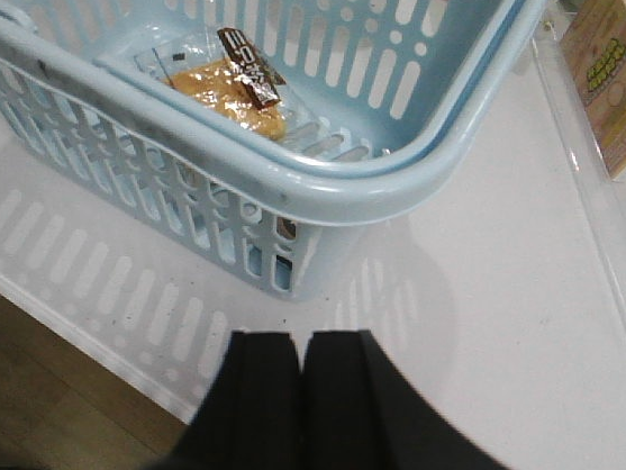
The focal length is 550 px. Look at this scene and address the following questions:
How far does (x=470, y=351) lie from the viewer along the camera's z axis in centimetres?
37.5

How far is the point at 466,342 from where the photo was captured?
14.86 inches

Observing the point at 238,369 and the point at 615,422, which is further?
the point at 615,422

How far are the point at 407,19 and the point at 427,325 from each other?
0.206 metres

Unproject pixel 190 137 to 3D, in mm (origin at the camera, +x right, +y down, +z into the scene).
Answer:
(-44, -35, 197)

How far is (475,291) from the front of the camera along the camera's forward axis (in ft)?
1.301

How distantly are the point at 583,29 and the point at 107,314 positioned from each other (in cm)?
44.8

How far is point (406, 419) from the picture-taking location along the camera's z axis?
8.1 cm

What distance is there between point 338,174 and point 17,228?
0.912 ft

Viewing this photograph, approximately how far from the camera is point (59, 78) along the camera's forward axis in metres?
0.212

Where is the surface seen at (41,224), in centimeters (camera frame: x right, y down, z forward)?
(-18.9, -0.7, 38.0)

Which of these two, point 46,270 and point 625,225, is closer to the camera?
point 46,270

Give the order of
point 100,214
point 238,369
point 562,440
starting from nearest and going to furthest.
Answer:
point 238,369, point 562,440, point 100,214

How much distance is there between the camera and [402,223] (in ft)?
1.369

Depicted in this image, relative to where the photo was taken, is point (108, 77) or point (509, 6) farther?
point (509, 6)

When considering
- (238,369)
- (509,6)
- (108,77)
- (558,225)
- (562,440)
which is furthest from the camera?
(558,225)

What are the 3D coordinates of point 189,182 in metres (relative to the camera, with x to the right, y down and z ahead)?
(-0.064, -0.027, 0.285)

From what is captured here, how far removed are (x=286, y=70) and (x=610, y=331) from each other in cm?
30.6

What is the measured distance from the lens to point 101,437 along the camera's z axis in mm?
1085

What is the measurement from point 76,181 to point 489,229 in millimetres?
306

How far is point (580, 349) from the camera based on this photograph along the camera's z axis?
0.385m

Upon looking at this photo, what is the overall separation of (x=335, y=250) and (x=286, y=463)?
0.703 feet

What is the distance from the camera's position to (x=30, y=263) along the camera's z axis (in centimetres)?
36.5
